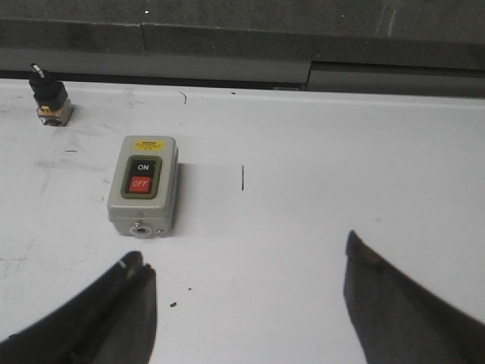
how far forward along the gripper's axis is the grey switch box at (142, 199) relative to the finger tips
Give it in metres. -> Approximately 0.217 metres.
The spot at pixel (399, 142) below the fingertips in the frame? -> No.
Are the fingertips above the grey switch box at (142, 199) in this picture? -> No.
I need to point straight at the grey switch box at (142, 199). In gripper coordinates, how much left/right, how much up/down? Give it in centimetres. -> 9.6 centimetres to the left; 7.3 centimetres down.
